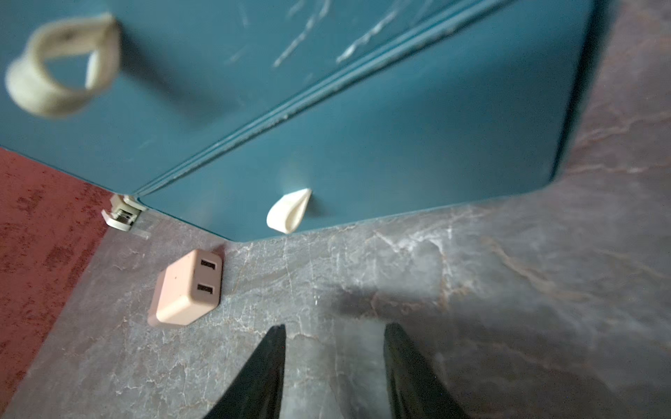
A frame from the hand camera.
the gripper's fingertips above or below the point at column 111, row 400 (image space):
above
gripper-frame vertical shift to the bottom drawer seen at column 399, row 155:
6.6 cm up
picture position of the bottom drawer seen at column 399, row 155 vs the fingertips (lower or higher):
higher
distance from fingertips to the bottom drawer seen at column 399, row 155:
7.2 cm
